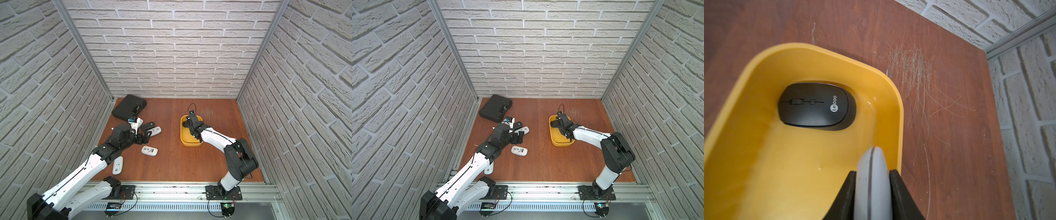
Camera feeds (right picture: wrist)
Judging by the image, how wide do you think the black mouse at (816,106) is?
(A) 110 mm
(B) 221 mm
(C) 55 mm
C
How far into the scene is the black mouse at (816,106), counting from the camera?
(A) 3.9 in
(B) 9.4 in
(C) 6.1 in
C
